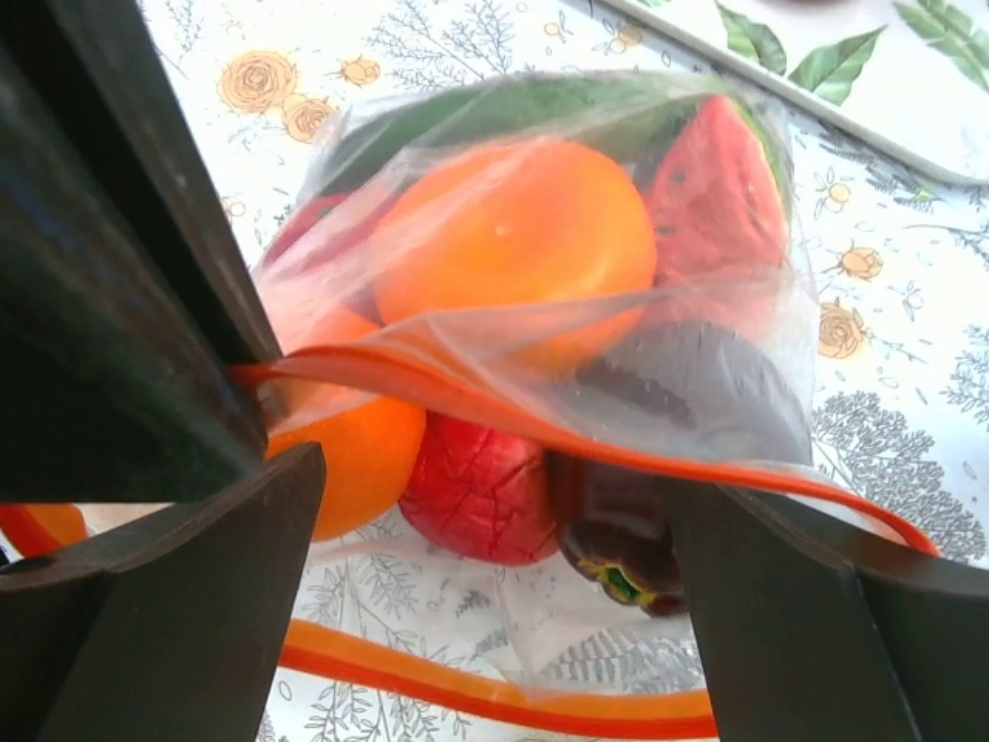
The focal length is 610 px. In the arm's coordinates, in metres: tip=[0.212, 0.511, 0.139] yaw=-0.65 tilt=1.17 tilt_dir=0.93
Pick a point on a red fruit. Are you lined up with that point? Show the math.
Red fruit: pixel (482, 487)
Going straight down, the gripper lands at: (494, 477)
Error right in the picture ≈ -0.004 m
Error up in the picture ≈ -0.003 m
Picture right, in the arm's axes = (cos(yaw), sin(yaw)) = (cos(-0.65), sin(-0.65)) = (0.796, -0.605)
Picture up, in the arm's axes = (-sin(yaw), cos(yaw)) = (0.605, 0.796)
Move = error right × picture right + error up × picture up = -0.004 × (0.796, -0.605) + (-0.003) × (0.605, 0.796) = (-0.005, 0.000) m
Goal = tip + move = (0.212, 0.511) + (-0.005, 0.000) = (0.207, 0.511) m
Length of the move = √((-0.005)² + 0.000²) = 0.005 m
Lined up (within 0.02 m)? 0.005 < 0.02, so yes
